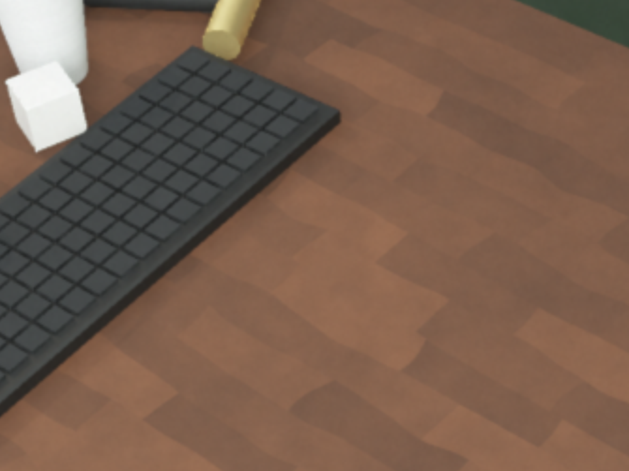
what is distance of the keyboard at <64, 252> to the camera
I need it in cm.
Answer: 123
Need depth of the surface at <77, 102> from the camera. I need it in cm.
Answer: 132
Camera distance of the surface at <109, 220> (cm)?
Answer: 124
